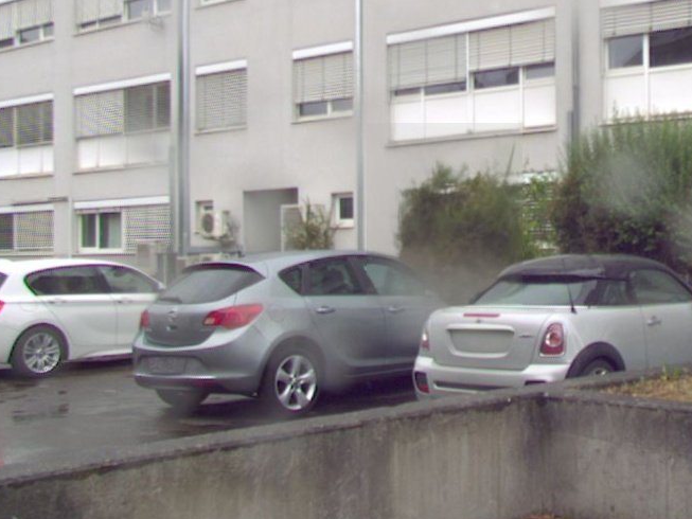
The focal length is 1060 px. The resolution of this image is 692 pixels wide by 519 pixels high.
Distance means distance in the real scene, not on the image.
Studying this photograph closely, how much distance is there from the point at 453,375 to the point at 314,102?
53.9ft

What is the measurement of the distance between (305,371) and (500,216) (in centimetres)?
920

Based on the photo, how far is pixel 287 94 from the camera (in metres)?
24.6

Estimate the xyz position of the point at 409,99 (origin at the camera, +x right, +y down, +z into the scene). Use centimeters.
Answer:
(137, -330, 2222)

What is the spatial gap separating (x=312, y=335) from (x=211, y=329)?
2.89 feet

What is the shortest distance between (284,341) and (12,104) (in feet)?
82.9

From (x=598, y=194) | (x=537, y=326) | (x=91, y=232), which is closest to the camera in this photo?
(x=537, y=326)

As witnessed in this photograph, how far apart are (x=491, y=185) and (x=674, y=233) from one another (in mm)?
8024

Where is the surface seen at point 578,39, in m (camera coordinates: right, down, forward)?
(4.32, -3.96, 19.11)

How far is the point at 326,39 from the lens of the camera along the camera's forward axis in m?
23.6

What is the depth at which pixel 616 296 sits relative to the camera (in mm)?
7821

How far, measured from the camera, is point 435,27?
21491 mm

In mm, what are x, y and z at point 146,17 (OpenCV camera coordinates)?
(-4895, -5926, 27327)

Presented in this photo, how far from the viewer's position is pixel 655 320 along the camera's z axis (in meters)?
8.42

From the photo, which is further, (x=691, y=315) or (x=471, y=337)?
(x=691, y=315)

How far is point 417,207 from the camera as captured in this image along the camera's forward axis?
2203 cm

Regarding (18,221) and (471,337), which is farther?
(18,221)

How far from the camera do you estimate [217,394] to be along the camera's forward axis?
936cm

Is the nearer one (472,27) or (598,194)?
(598,194)

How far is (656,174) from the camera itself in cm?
1281

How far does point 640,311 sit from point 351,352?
116 inches

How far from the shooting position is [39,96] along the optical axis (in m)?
31.7

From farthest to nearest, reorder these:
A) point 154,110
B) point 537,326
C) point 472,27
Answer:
point 154,110, point 472,27, point 537,326
